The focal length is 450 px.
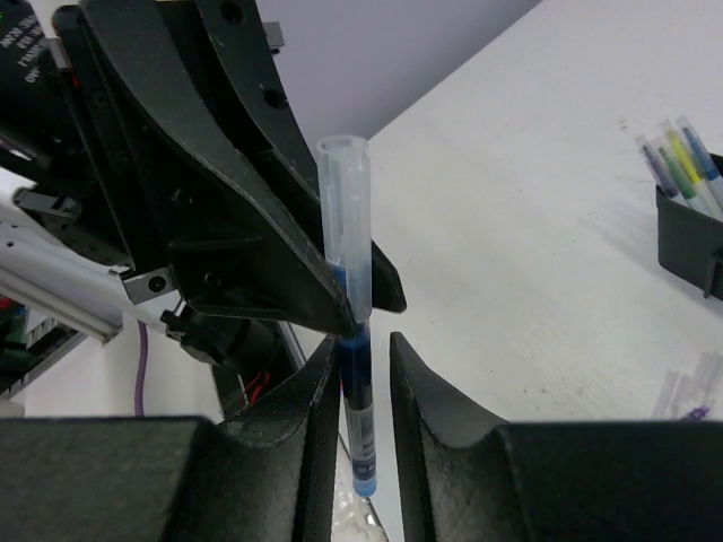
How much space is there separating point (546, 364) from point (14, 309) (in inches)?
58.74

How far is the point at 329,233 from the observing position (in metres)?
0.11

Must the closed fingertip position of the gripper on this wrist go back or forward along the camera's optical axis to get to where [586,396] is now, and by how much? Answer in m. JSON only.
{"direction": "forward", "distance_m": 0.221}

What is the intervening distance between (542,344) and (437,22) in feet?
1.79

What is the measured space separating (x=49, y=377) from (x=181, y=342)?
512 millimetres

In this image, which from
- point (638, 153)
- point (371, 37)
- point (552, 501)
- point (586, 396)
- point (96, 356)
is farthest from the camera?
point (96, 356)

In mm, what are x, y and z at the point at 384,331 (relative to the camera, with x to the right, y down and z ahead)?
(16, 61, 504)

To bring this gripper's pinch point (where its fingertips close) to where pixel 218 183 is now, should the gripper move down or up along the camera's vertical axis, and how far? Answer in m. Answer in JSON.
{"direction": "up", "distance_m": 0.042}

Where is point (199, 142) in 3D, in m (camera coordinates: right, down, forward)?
(-0.044, -0.035, 0.114)

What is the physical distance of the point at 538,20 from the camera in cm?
67.9

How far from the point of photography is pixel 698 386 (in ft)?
1.11

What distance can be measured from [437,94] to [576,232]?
1.169ft

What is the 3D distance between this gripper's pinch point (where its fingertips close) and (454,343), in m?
0.32

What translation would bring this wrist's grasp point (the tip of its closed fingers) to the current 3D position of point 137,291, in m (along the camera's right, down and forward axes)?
(-0.082, -0.013, 0.009)

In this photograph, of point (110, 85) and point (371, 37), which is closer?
point (110, 85)

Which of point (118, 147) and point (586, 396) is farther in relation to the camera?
point (586, 396)

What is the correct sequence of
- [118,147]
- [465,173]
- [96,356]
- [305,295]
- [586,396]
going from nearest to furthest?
[305,295]
[118,147]
[586,396]
[465,173]
[96,356]

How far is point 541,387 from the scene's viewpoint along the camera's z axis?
39.1 cm

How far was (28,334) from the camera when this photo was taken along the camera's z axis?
3.353 feet

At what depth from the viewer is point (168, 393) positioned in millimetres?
608

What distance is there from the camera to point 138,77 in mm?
113

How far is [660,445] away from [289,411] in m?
0.06

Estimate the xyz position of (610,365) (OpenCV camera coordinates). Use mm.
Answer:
(204, 74, 375)

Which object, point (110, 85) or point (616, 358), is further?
point (616, 358)

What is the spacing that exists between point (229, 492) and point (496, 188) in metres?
0.54

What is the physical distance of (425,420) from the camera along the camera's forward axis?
7.5 centimetres

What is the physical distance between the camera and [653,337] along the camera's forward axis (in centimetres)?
37.1
